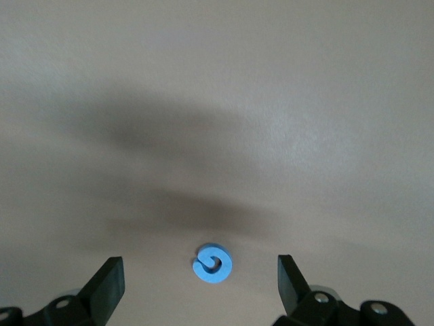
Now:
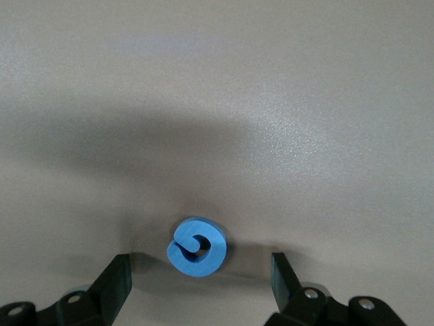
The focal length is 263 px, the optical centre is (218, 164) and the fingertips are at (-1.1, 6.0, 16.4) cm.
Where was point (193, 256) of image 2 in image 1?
[210, 269]
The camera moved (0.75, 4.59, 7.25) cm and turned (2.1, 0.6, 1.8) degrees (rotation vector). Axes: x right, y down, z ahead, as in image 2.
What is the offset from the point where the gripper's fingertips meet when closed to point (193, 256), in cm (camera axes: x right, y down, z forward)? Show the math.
Same point in image 1: (210, 269)
Lens distortion: small
Corrected for the turn = (210, 269) rotated by (-2.1, -0.6, -1.8) degrees = (211, 281)
Parallax in y = 281 - 256 = 25 px
Pixels from centre = 281 - 164 = 117 px
Depth = (focal length · move down - pixels from centre · move ahead) / parallax = (263 · 4.59 - 117 · 7.25) / 25 = (1207.17 - 848.25) / 25 = 358.92 / 25 = 14.4 cm
Right of the camera = (x - centre x) · depth / focal length = (193 - 218) · 14.4 / 263 = -1.4 cm
Down from the camera = (y - centre y) · depth / focal length = (256 - 164) · 14.4 / 263 = 5.0 cm
Offset = (right, down, depth) - fingertips = (-1.4, 5.0, 14.4) - (-1.1, 6.0, 16.4) = (-0.3, -1.0, -2.0) cm
Is that point where the fingertips would close? maybe
